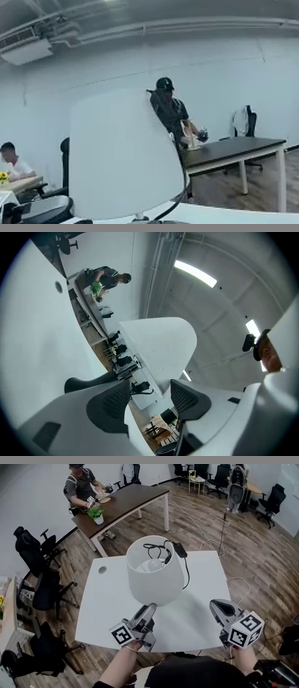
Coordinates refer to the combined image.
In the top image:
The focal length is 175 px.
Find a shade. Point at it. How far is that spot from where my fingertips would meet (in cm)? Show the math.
Where the fingertips would meet: at (150, 219), depth ~ 10.7 cm
Shade: at (120, 152), depth ~ 24.5 cm
Forward = object depth - fingertip depth = 24.5 - 10.7 = 13.8 cm
Right of the fingertips ~ -5.1 cm
Down from the fingertips ~ -3.1 cm
Total distance = sqrt(forward**2 + right**2 + down**2) = sqrt(13.8**2 + (-5.1)**2 + (-3.1)**2) = 15.0 cm
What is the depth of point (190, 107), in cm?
322.7
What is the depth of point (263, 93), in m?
3.29
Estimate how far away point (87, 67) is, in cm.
313.4
